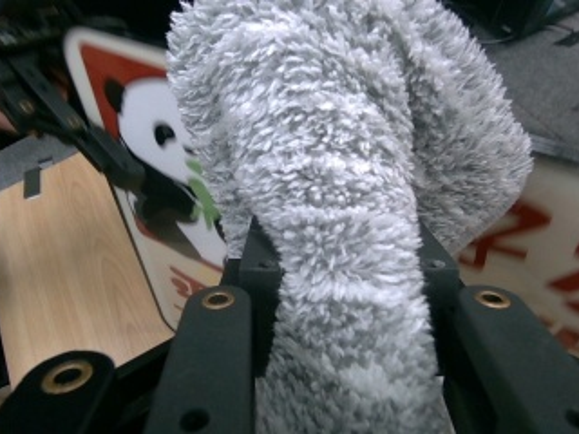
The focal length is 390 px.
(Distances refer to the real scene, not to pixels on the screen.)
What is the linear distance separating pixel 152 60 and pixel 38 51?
99 millimetres

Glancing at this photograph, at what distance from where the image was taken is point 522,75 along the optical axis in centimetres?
135.7

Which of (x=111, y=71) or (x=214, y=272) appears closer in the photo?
(x=111, y=71)

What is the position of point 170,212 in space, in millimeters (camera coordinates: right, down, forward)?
(-75, -3, 252)

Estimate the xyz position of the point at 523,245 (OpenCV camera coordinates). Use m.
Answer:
(0.088, 0.011, 0.145)

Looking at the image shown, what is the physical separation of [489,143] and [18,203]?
574 millimetres

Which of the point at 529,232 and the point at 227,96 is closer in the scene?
the point at 227,96

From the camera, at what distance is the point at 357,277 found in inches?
2.88

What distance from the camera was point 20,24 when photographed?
0.737ft

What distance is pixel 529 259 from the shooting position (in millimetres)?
147

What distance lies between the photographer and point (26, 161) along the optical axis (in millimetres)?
1234

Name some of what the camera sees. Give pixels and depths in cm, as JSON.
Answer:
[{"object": "cloth", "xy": [342, 181], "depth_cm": 7.6}]

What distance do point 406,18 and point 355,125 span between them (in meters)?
0.025

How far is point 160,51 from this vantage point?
175 millimetres

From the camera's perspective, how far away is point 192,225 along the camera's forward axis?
25.0cm

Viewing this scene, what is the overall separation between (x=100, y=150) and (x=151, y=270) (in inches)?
5.05

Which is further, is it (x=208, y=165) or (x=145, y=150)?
(x=145, y=150)

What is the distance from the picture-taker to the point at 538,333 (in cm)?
6.2
